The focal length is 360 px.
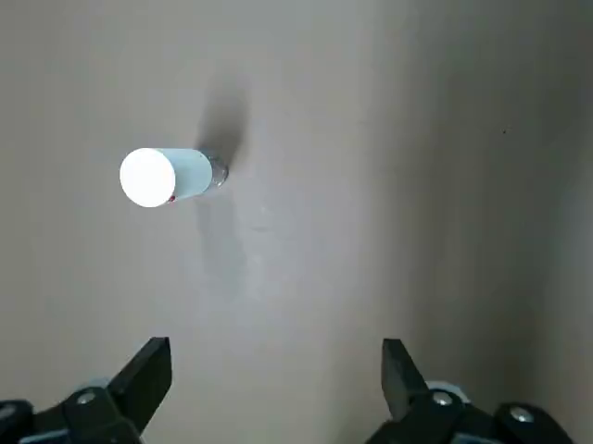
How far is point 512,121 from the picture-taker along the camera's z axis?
18.88 inches

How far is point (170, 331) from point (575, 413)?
65.4cm

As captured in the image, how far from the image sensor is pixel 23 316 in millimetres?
615

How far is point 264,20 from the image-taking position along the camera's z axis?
484 millimetres

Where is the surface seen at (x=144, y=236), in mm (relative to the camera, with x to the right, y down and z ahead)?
(-243, 14, 565)

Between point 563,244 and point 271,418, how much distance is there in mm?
530

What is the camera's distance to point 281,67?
0.49 meters

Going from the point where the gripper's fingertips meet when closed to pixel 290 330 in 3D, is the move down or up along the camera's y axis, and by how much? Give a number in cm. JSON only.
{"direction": "down", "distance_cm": 11.5}

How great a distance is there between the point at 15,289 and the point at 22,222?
121 millimetres

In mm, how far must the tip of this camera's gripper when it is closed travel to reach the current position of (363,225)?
390

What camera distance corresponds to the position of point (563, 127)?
1.557 ft

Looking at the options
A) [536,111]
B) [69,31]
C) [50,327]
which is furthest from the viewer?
[50,327]

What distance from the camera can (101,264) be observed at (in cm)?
58.1

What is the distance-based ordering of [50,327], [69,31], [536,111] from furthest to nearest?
1. [50,327]
2. [69,31]
3. [536,111]

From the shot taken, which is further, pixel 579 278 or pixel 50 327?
pixel 50 327

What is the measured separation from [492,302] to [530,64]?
1.093 ft

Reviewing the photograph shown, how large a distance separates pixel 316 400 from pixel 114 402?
552mm

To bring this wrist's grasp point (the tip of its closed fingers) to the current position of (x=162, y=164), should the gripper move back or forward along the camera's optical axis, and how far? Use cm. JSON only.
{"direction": "forward", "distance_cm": 20.1}

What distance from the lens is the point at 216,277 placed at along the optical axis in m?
0.57

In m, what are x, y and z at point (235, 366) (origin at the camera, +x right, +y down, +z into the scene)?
(-0.104, 0.233, 0.596)

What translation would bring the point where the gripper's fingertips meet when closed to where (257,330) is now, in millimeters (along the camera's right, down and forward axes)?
(-58, 116, 423)

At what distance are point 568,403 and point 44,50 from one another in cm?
95.2

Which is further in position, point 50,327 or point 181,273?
point 50,327

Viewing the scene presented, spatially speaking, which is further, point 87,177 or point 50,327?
point 50,327

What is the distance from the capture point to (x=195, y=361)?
1.972ft

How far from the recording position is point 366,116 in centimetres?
49.7

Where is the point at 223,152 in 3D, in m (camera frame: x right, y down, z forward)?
(-0.109, -0.110, 0.526)
